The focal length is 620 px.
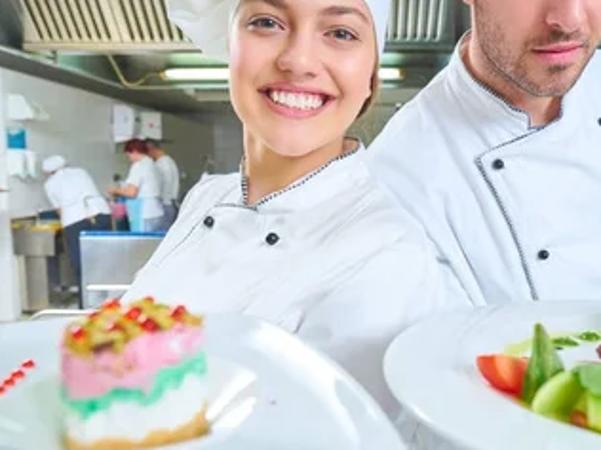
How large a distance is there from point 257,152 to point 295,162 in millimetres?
100

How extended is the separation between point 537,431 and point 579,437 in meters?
0.04

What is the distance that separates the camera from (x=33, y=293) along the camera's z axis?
781 cm

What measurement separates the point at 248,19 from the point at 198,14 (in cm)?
39

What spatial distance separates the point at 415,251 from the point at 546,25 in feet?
1.64

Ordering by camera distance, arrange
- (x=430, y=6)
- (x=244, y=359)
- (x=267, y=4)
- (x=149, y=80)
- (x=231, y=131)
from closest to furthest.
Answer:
(x=244, y=359) < (x=267, y=4) < (x=430, y=6) < (x=149, y=80) < (x=231, y=131)

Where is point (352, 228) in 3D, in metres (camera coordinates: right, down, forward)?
(0.09, 0.01, 1.04)

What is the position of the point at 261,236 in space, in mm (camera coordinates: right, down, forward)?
(-67, 21, 1147)

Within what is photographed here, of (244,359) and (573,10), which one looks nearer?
(244,359)

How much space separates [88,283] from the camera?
168 inches

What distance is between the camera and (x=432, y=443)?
1.01 metres

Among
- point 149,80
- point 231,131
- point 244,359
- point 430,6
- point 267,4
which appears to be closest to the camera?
point 244,359

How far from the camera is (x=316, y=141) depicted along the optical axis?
1078mm

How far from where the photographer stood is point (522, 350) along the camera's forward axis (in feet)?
2.85

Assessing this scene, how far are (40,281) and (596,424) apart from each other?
7.92 m

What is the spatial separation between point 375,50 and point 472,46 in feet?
1.25

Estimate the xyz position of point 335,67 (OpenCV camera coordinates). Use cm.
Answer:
(6, -26, 103)

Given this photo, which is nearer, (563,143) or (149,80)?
(563,143)

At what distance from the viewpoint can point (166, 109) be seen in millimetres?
11912

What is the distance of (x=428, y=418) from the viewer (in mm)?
612

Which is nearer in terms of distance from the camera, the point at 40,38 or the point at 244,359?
the point at 244,359

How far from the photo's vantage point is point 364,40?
1.06 metres

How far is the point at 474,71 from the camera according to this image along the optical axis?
4.43 ft
